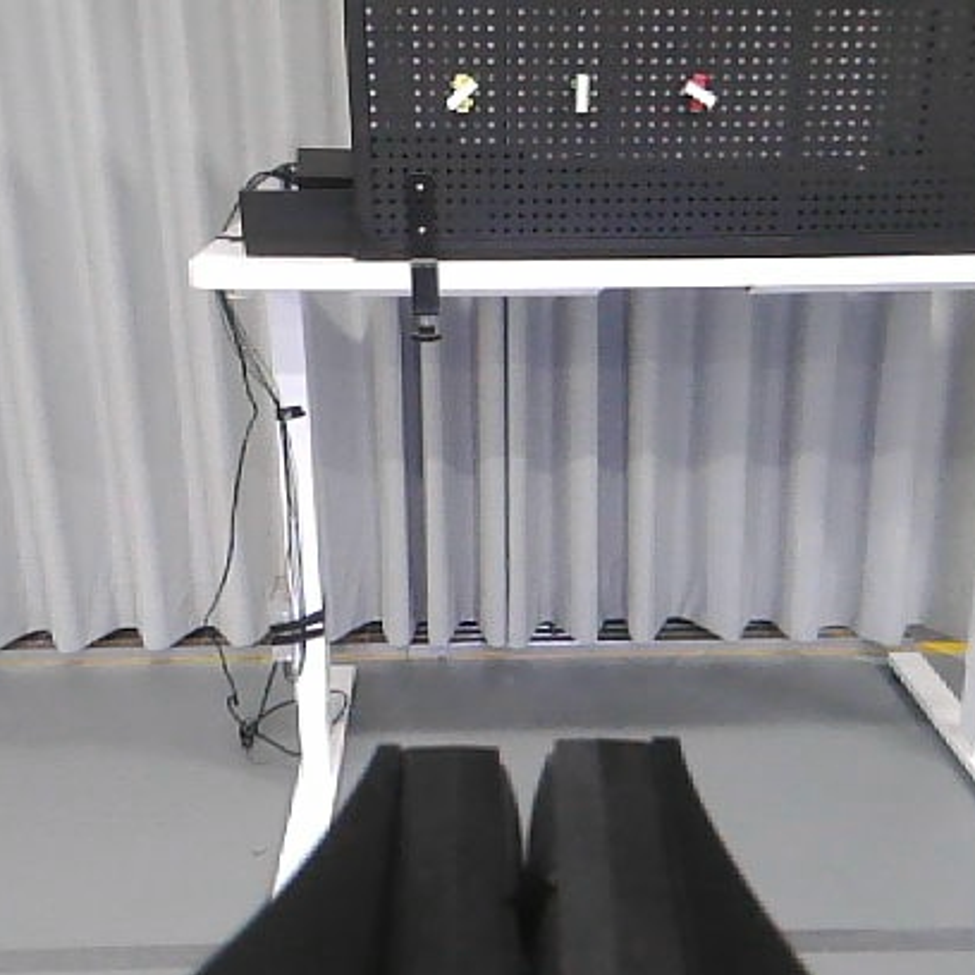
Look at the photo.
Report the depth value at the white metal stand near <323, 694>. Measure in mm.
1756 mm.
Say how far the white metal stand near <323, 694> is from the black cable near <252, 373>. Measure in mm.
617 mm.
